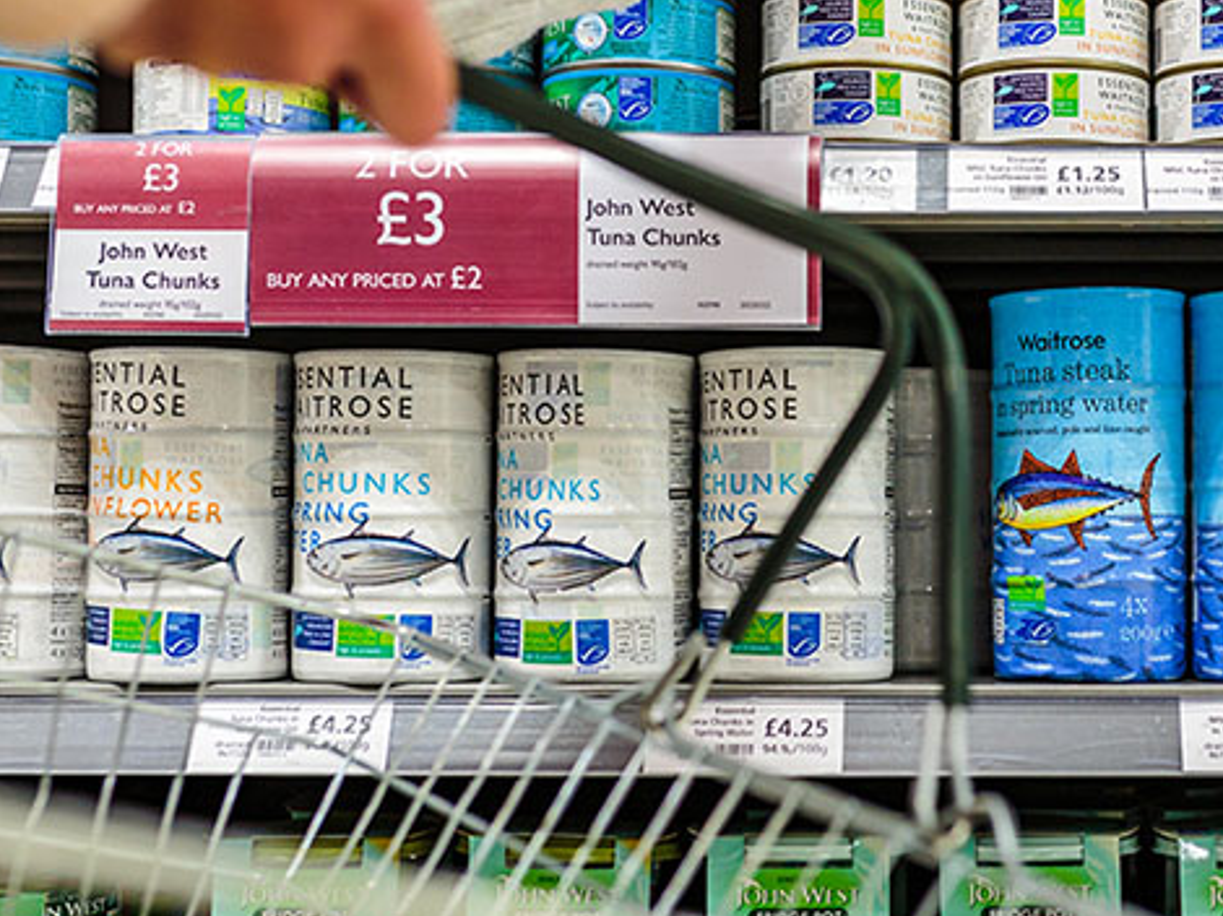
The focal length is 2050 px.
how wide would u say the tuna can seen at (1088, 482) is
Answer:
About 3.1 in, judging by the image.
Find the distance between the tuna can seen at (1088, 482) and the camera.
Answer:
Approximately 34.1 in.
Along its longest axis, how long is the tuna can seen at (1088, 482)?
Answer:
Around 6.4 in, longest side.
